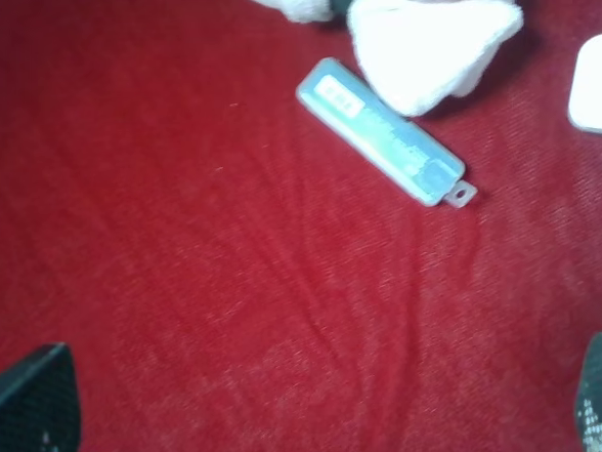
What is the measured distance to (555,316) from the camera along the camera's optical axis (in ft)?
1.303

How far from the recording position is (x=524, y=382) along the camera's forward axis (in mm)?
396

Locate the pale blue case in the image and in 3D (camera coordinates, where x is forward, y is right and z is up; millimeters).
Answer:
(381,133), at (422, 55, 63)

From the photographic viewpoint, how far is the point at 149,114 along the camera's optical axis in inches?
18.51

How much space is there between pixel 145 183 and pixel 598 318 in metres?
0.322

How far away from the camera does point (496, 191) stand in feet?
1.359

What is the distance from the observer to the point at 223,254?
0.446 metres

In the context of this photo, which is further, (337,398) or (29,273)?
(29,273)

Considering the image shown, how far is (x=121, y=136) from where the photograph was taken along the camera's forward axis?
1.550 feet

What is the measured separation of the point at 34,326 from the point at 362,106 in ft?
0.950

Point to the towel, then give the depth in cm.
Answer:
(427, 31), 37.1 cm

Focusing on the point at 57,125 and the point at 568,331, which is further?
the point at 57,125

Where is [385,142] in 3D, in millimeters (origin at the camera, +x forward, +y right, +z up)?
(421, 57, 56)

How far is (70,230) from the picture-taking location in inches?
18.57

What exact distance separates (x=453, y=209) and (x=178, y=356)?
0.710ft

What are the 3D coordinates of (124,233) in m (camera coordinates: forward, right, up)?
(0.463, -0.131, -0.005)

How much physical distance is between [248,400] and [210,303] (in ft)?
0.234

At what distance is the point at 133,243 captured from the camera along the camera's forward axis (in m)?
0.460
